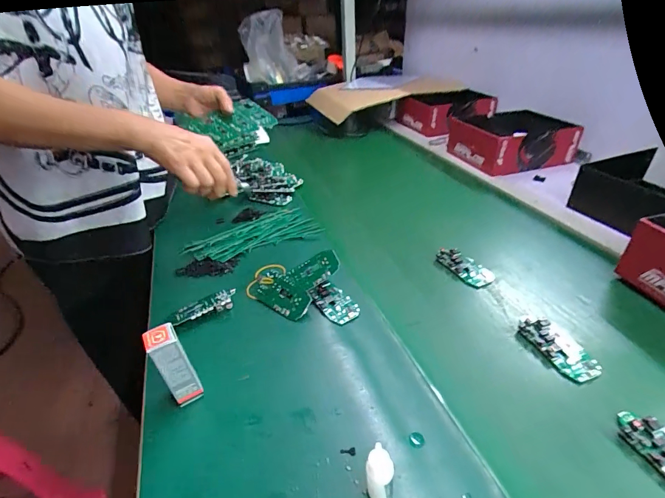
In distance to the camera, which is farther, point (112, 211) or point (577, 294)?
point (112, 211)

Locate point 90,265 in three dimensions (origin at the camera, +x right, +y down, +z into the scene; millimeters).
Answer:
(-430, 30, 655)

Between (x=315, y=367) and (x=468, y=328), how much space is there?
22.0 centimetres

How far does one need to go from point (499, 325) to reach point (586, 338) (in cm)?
9.9

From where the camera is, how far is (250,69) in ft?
5.144

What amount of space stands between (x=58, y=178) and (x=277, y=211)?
1.202 ft

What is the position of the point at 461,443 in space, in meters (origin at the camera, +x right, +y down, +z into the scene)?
(0.123, 0.185, 0.352)

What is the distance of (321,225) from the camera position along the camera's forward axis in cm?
67.8

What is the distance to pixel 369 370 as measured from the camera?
0.422 m

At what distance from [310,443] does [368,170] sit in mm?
842

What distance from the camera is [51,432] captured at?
1.361m

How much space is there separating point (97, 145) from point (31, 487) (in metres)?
0.802

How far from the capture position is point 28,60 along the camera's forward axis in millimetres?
510

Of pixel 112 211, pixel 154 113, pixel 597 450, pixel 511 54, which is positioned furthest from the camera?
pixel 511 54

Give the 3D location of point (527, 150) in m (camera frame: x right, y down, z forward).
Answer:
(0.439, -0.223, 0.833)

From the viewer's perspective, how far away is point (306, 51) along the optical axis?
5.807 ft

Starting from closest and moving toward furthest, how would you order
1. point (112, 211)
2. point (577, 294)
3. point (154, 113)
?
point (577, 294) → point (112, 211) → point (154, 113)

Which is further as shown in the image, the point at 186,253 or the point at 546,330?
the point at 186,253

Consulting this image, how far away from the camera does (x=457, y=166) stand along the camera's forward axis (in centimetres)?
93.4

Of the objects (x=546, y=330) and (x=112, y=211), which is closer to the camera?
(x=546, y=330)

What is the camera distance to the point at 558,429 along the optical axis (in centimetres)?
37.4

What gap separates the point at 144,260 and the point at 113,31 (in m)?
0.379

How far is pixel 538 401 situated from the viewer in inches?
15.74
